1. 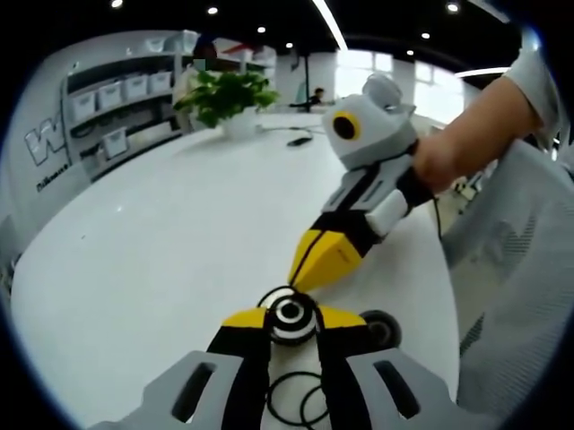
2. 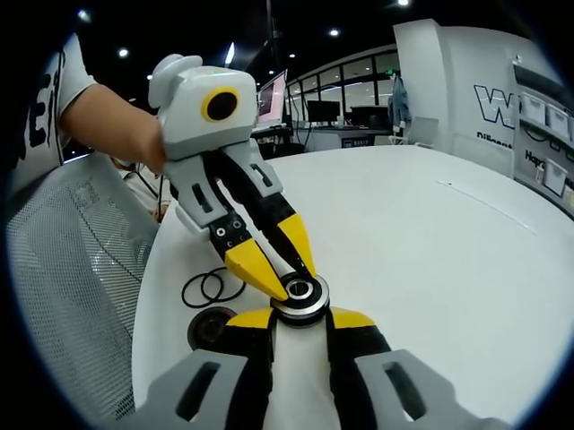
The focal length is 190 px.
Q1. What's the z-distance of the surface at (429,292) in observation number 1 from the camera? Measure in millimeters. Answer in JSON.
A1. {"result_mm": 143}

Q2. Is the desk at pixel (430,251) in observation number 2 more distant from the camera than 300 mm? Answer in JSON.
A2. {"result": false}

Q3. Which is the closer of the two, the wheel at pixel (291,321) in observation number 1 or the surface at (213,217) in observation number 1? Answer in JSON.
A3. {"result": "wheel at pixel (291,321) in observation number 1"}

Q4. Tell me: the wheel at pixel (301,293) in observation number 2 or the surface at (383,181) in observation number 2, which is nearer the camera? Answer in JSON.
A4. {"result": "wheel at pixel (301,293) in observation number 2"}

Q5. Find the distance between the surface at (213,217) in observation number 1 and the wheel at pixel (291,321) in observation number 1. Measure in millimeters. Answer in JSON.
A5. {"result_mm": 191}

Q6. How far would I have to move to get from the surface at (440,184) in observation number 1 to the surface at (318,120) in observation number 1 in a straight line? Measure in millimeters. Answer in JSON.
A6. {"result_mm": 1085}

